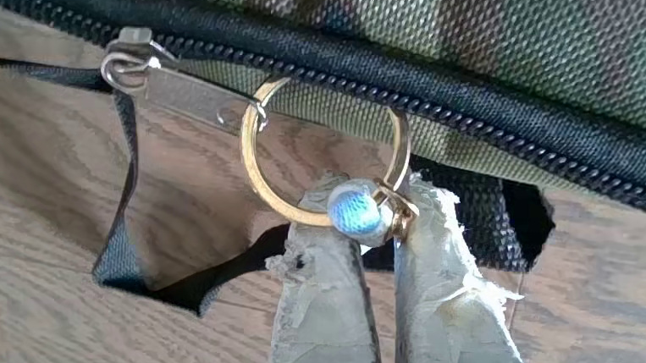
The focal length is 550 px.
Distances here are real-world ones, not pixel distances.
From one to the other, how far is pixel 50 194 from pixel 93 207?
2.7 cm

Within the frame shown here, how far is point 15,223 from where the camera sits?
0.323m

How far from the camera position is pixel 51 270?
0.327 metres

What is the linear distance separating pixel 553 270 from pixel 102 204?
0.786 feet

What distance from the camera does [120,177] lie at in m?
0.297

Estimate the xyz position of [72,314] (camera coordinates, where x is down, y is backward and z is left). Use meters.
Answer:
(0.083, -0.334, 0.156)

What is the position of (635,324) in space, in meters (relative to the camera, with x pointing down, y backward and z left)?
(0.068, -0.252, -0.149)

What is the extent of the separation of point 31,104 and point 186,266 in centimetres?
11.9

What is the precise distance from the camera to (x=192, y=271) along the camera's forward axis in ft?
0.993

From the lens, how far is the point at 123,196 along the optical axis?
299mm

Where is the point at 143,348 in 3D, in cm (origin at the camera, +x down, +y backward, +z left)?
(10.3, -32.9, 11.0)

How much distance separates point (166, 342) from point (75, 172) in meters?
0.112

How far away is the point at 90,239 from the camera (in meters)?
0.314

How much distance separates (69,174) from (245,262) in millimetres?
110

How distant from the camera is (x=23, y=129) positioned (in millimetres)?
302

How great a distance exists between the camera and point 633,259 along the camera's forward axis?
24.4cm

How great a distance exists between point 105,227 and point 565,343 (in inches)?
10.02

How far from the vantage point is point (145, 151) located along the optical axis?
289 mm
